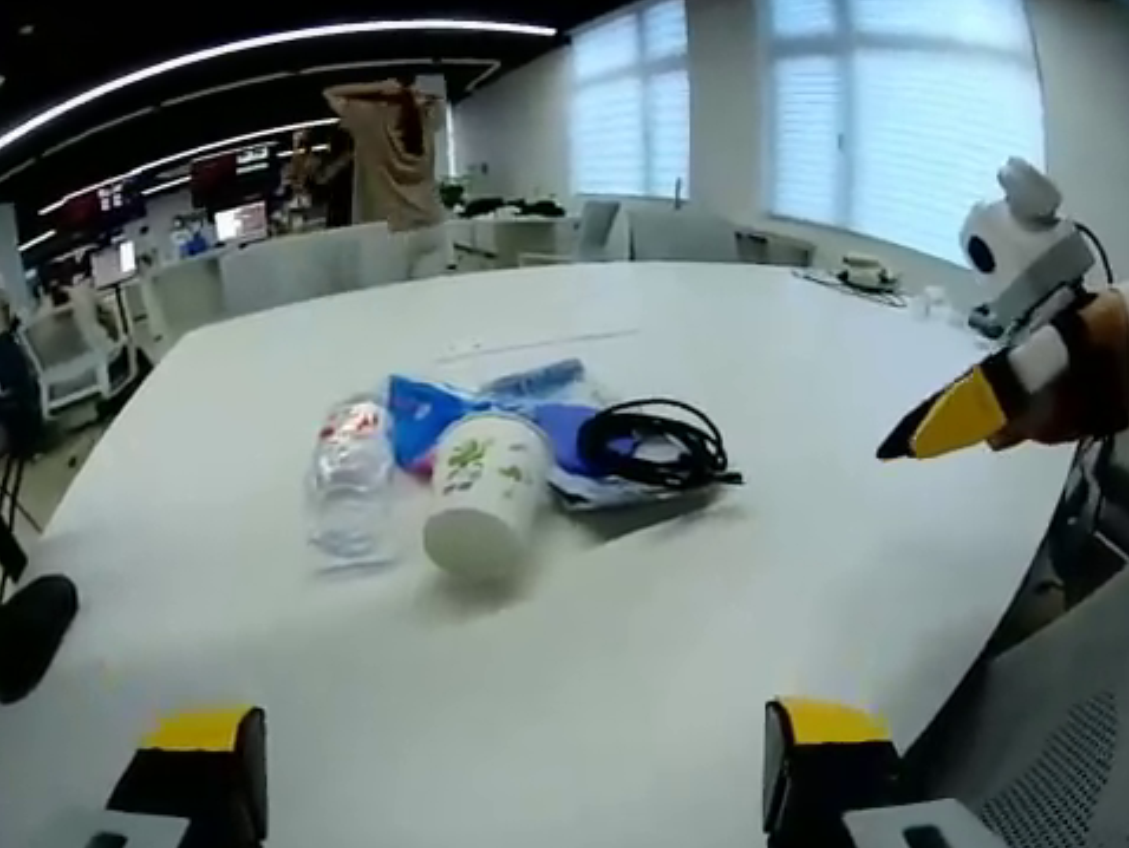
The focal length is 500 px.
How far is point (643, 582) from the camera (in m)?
0.27
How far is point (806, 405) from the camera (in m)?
0.47
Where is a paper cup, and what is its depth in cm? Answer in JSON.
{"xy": [492, 459], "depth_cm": 26.5}
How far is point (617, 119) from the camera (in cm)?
314.9
